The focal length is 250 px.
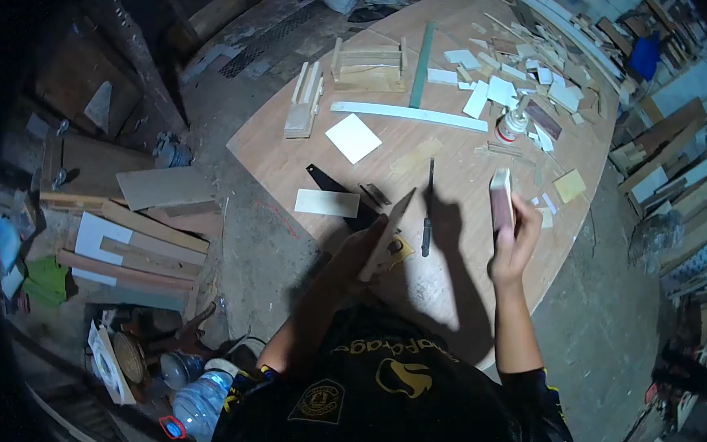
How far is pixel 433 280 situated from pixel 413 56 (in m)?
0.858

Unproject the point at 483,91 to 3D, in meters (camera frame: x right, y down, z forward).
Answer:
(0.474, -0.496, 0.762)

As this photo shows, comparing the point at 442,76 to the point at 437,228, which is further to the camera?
the point at 442,76

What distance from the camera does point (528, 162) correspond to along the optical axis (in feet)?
2.324

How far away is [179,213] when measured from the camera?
4.759 feet

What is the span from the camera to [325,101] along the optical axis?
822mm

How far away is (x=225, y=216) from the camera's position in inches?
63.31

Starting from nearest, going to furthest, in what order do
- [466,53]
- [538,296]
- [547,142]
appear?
[538,296], [547,142], [466,53]

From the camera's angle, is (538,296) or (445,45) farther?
(445,45)

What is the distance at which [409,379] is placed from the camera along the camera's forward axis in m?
0.264

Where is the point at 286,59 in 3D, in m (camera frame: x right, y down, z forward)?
(-0.628, -1.421, 1.840)

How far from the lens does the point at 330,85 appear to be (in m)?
0.830

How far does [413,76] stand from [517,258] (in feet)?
2.638

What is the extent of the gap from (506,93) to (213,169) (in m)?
1.913

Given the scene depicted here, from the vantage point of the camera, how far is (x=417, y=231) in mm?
718

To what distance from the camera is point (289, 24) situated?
76.86 inches

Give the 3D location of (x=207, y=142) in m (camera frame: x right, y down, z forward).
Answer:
(-1.218, -0.647, 1.746)

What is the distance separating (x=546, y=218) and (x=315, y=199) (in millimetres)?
784

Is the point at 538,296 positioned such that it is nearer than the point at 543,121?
Yes

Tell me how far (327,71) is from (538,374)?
3.596ft

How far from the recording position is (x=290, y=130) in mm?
763

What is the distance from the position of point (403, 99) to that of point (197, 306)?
1779mm

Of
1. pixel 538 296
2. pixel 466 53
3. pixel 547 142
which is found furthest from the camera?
pixel 466 53
